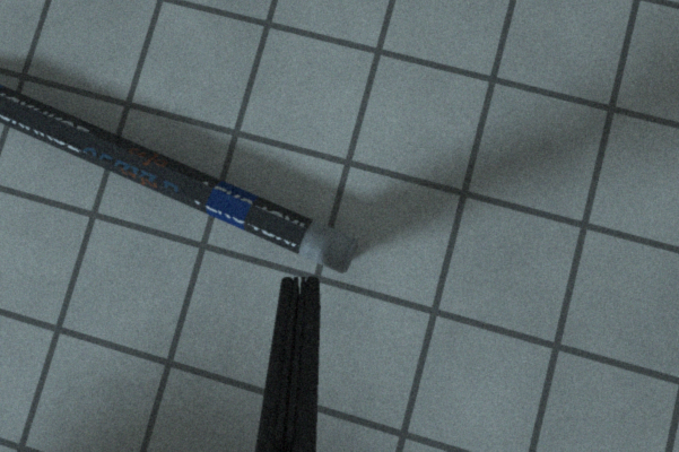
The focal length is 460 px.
Along where the gripper points, the separation between its tips and the pencil is 2.6 cm.
Along where the gripper points, the separation between its tips and pixel x=262, y=28 is 5.6 cm.
Along where the gripper points, the separation between its tips and pixel x=80, y=137 is 3.2 cm.
